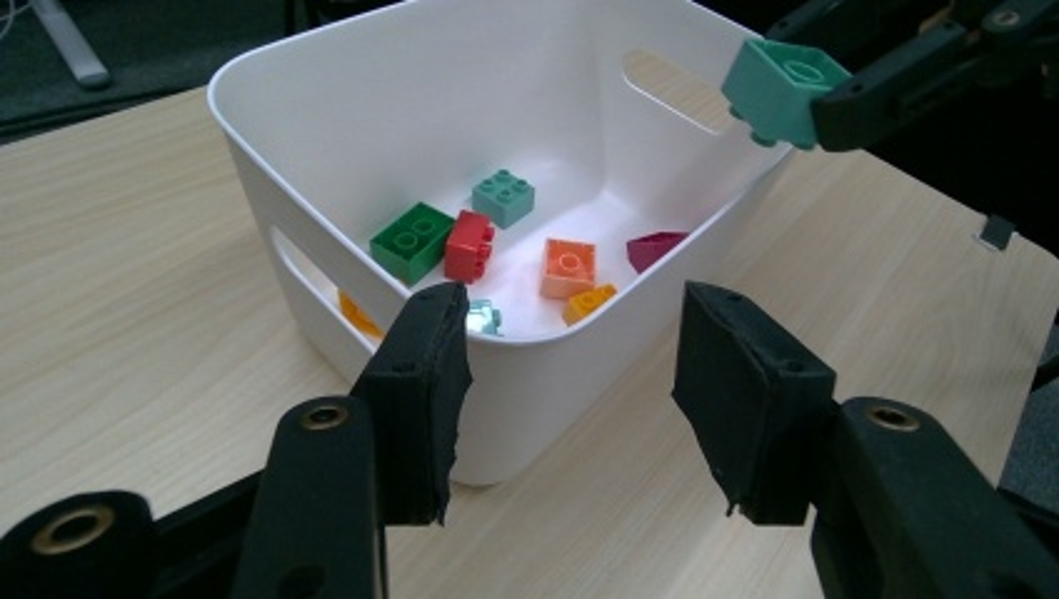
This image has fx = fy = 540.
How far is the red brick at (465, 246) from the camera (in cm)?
33.4
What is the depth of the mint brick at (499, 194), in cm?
38.6
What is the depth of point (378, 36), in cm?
26.0
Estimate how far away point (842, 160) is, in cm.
50.3
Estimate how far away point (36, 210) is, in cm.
33.8
